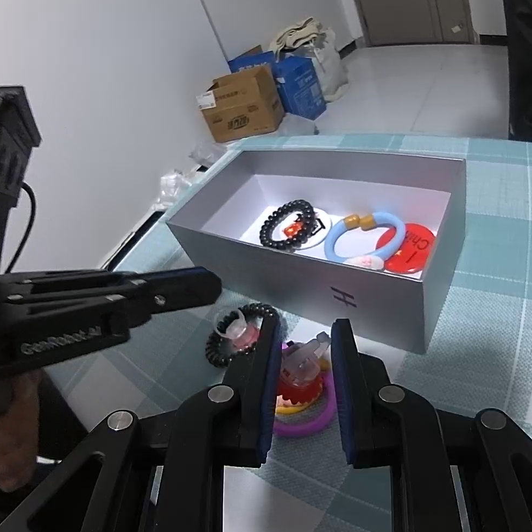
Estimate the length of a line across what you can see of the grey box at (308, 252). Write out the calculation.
Actual size ~ 11.3 cm
Edges: (290, 311), (340, 150)
Size in pixels = sqrt((340 - 290)**2 + (311 - 150)**2) = 169 px
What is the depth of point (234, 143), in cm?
117.8
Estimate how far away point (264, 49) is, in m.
1.463
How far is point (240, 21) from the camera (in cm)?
128.9
